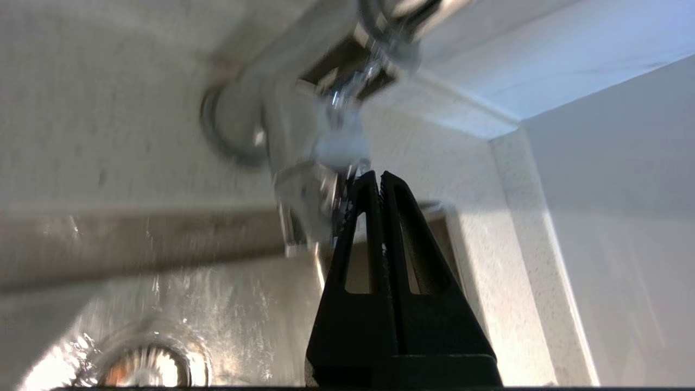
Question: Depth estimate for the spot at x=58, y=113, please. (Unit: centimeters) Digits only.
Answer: 16

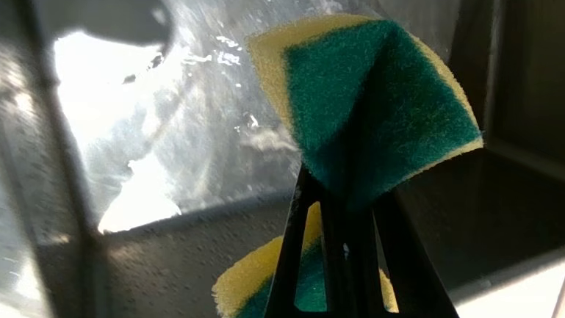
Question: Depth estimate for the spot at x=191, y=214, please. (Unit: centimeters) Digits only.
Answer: 46

